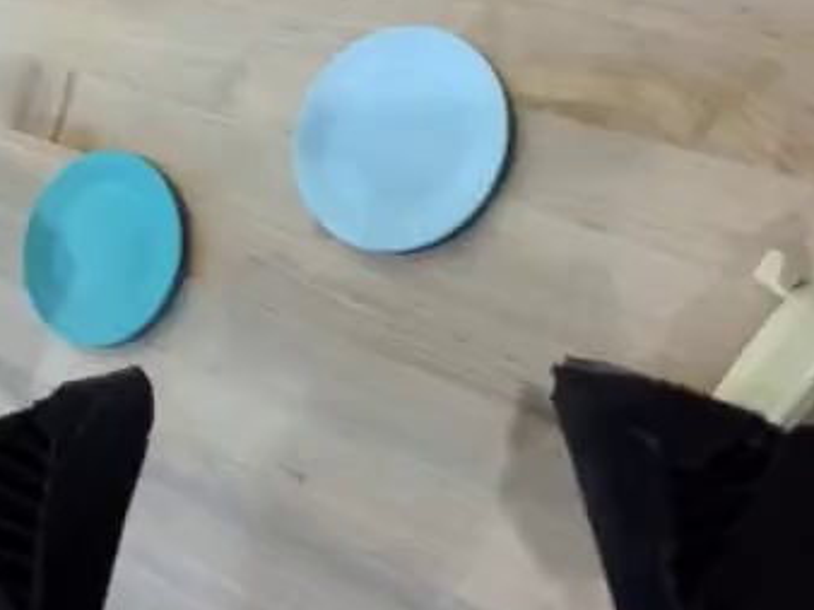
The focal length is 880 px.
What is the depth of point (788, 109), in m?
0.374
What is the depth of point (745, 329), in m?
0.375
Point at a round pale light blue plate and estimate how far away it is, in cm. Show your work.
Pixel: (403, 116)
Endpoints: (402, 27), (402, 251)
Span in pixels = 251 − 27 = 224 px
Actual span ≈ 11.4 cm
Depth = focal length × actual span / span in pixels = 880 × 11.4 / 224 = 44.8 cm
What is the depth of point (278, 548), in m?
0.458
